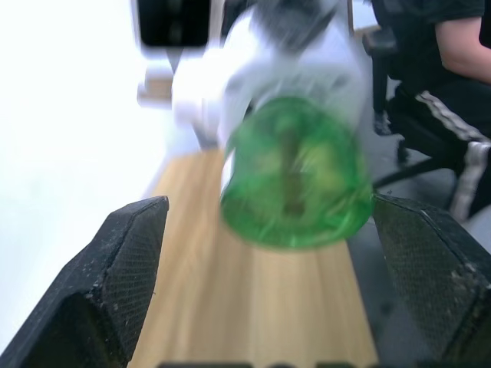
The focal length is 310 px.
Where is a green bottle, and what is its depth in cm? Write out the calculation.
Pixel: (278, 207)
Endpoints: (296, 97), (296, 248)
Apparent size = 248 - 97 = 151 px
Actual size ≈ 5.2 cm
Depth = focal length × actual size / apparent size = 310 × 5.2 / 151 = 10.7 cm
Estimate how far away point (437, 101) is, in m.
0.87
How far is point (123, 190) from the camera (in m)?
0.46
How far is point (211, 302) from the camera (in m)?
0.30
